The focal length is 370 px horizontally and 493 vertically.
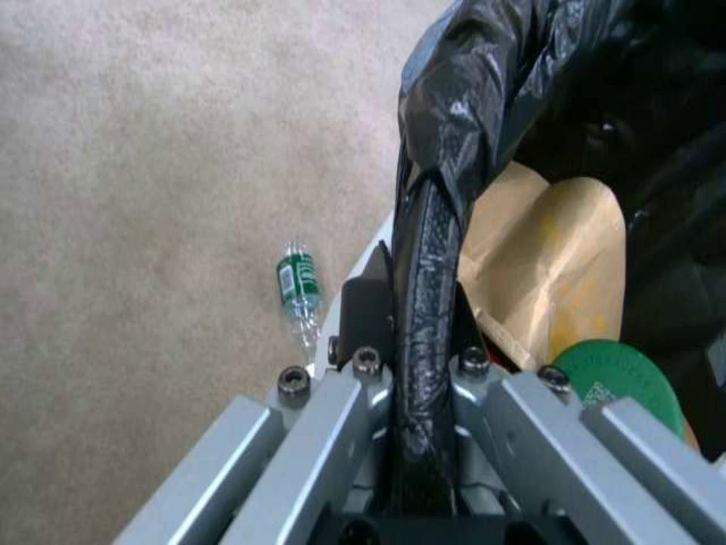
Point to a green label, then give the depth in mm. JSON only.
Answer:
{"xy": [298, 292], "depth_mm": 559}

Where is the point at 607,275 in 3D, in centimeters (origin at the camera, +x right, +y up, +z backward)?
(11.0, -0.1, -16.4)

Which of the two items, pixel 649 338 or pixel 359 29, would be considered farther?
pixel 359 29

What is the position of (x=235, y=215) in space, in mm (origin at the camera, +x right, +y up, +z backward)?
(-220, 75, -641)

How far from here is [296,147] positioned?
759 mm

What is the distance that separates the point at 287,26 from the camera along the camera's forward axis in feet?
3.04

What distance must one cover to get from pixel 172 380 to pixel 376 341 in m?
0.48

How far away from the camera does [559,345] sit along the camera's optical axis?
15.4 centimetres

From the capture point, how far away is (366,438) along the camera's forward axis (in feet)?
0.28

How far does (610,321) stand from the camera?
0.17 meters

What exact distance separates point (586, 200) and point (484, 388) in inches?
4.01

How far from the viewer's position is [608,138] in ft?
0.59

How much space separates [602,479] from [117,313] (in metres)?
0.59

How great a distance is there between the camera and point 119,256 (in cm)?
54.0

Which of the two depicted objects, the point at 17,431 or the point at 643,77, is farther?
the point at 17,431

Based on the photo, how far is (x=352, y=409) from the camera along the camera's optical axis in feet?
0.25

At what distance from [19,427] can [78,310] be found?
0.12 meters

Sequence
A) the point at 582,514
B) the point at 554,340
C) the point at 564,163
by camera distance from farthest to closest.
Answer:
the point at 564,163
the point at 554,340
the point at 582,514
